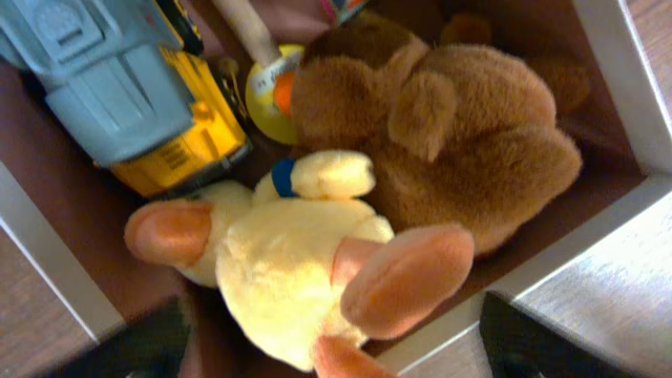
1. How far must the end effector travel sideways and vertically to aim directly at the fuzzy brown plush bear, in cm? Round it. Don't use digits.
Right: three centimetres, up: five centimetres.
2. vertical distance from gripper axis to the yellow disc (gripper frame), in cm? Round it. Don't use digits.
Up: three centimetres.
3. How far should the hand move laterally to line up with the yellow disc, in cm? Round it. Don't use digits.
Left: three centimetres.
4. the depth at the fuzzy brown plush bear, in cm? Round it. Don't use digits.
Eleven centimetres.
